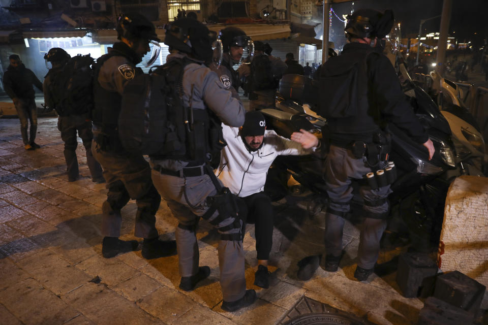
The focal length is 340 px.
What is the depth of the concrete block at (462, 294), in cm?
227.0
